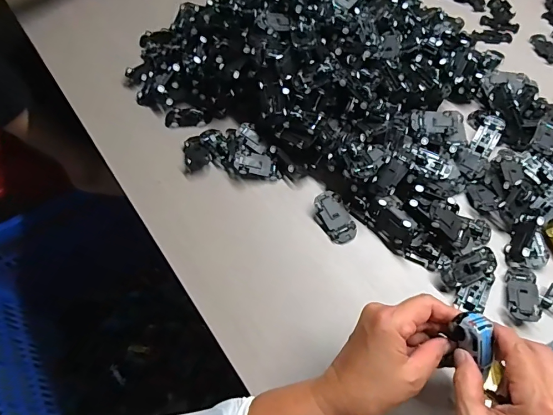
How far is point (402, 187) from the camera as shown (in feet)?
1.462

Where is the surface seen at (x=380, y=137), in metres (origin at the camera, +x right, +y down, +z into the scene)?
(0.136, -0.091, 0.494)

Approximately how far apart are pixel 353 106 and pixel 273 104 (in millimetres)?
103

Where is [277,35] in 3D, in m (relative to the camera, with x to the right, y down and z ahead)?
(0.004, -0.229, 0.535)

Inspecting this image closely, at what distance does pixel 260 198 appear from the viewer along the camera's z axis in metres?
0.511

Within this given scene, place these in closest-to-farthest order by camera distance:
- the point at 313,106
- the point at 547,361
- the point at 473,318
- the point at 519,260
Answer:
the point at 547,361, the point at 473,318, the point at 519,260, the point at 313,106

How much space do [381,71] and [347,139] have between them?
0.389 ft

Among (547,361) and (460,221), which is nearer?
(547,361)

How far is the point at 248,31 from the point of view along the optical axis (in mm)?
531

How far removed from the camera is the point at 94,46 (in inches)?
33.02

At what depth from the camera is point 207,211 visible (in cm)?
51.3

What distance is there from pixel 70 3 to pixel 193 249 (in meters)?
0.610

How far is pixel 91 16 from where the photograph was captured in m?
0.831

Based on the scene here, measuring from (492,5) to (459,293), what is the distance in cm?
54.7

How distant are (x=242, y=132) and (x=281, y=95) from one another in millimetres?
73

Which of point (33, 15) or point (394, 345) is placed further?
point (33, 15)

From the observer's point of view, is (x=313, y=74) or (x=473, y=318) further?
(x=313, y=74)

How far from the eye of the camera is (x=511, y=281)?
39.7cm

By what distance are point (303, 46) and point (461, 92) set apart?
235 mm

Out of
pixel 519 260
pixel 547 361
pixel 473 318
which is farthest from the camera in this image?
pixel 519 260

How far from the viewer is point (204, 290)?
18.12 inches

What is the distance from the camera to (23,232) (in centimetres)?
107.5

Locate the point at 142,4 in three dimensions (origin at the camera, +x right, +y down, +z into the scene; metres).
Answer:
(-0.263, -0.410, 0.852)
